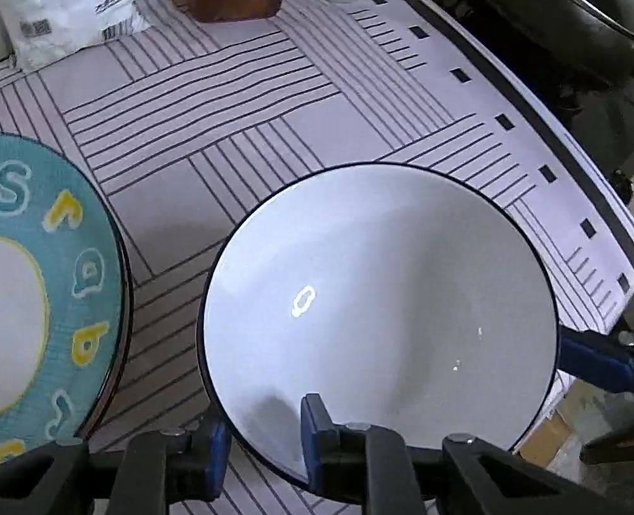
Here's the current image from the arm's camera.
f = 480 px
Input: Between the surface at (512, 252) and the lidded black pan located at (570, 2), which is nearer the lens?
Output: the surface at (512, 252)
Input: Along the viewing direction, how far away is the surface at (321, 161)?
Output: 30.6 cm
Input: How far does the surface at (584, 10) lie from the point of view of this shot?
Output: 35.4 cm
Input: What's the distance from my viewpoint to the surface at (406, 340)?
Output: 18.5 cm
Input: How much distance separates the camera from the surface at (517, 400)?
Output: 14.8 cm
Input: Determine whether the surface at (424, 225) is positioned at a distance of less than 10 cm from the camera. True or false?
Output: false
